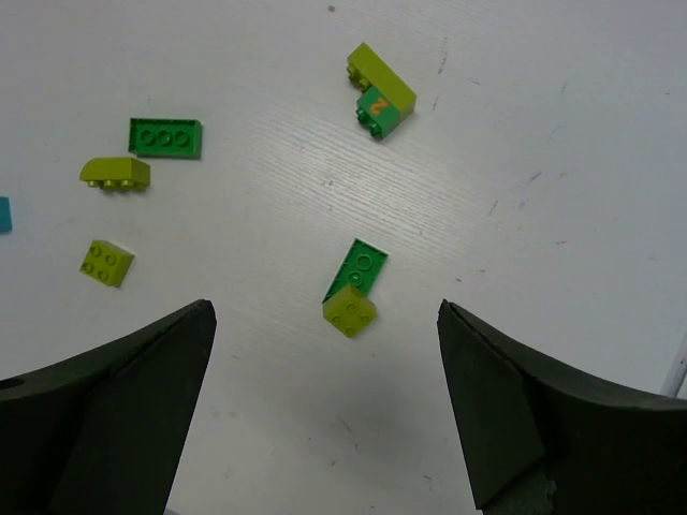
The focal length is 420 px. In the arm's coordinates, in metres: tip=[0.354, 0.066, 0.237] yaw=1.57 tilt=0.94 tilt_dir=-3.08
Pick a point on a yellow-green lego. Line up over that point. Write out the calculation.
Yellow-green lego: pixel (349, 310)
Where the gripper would land: (355, 295)
Offset right in the picture ≈ -0.005 m
Offset up in the picture ≈ -0.012 m
Picture right, in the arm's axes = (cos(yaw), sin(yaw)) = (cos(1.57), sin(1.57)) = (0.001, 1.000)
Picture up, in the arm's axes = (-sin(yaw), cos(yaw)) = (-1.000, 0.001)
Move = offset right × picture right + offset up × picture up = -0.005 × (0.001, 1.000) + (-0.012) × (-1.000, 0.001) = (0.012, -0.005) m
New position = tip + move = (0.354, 0.066) + (0.012, -0.005) = (0.366, 0.061) m
Length of the move = √(0.012² + (-0.005)²) = 0.013 m
Lined up already (within 0.02 m)? 0.013 < 0.02, so yes
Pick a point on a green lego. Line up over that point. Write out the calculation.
Green lego: pixel (154, 138)
Where the gripper would land: (355, 295)
Offset right in the picture ≈ -0.187 m
Offset up in the picture ≈ 0.140 m
Picture right, in the arm's axes = (cos(yaw), sin(yaw)) = (cos(1.57), sin(1.57)) = (0.001, 1.000)
Picture up, in the arm's axes = (-sin(yaw), cos(yaw)) = (-1.000, 0.001)
Move = offset right × picture right + offset up × picture up = -0.187 × (0.001, 1.000) + 0.140 × (-1.000, 0.001) = (-0.140, -0.187) m
New position = tip + move = (0.354, 0.066) + (-0.140, -0.187) = (0.214, -0.121) m
Length of the move = √((-0.140)² + (-0.187)²) = 0.234 m
Lined up already (within 0.02 m)? 0.234 ≥ 0.02, so no
